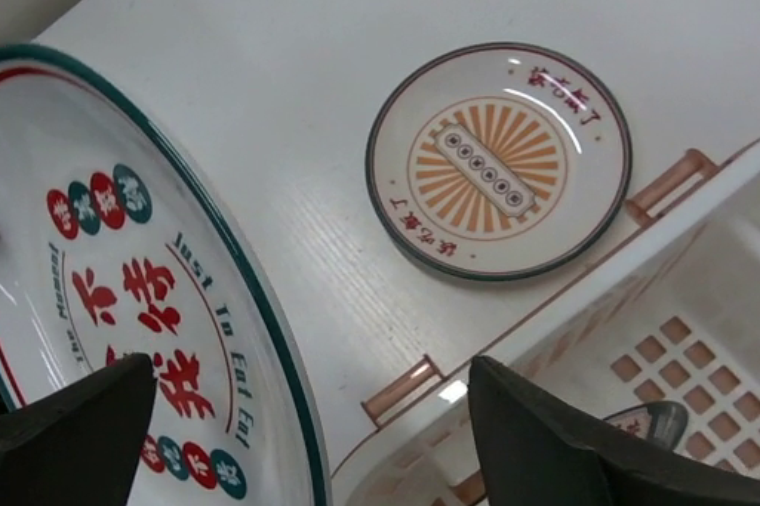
**With the camera turning rightward, would whatever is at the centre of the current view leave the shot earlier or later than the red-character plate @ (116, 258)?**
later

**Would you be wrong to say the red-character plate @ (116, 258) is in neither the centre nor the left of the picture?**
yes

